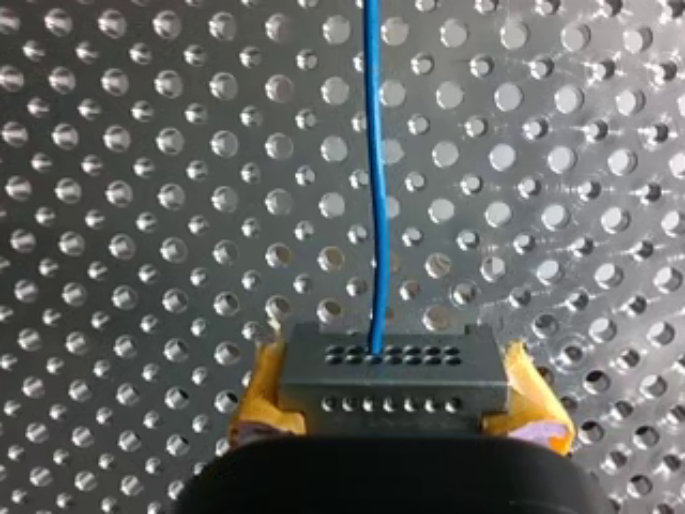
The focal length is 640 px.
The depth of the dark grey connector seen at (392, 371) is 11.7 cm.
The scene depth at the spot at pixel (549, 258) is 22.7 cm.
The nearer to the camera, of the spot at pixel (459, 161) and the spot at pixel (41, 461), is the spot at pixel (459, 161).
The scene depth at the spot at pixel (572, 240) is 22.5 cm.
The 3D distance between the spot at pixel (549, 258) and the spot at pixel (617, 86) comes to 6.2 cm.
Ranking the spot at pixel (429, 416) and the spot at pixel (604, 131) by depth, the farther comes out as the spot at pixel (604, 131).
From the viewpoint of this photo, the spot at pixel (617, 86) is 21.3 cm away.
The direct distance between the dark grey connector seen at (392, 371) and the spot at pixel (604, 131) works out to 14.3 cm.
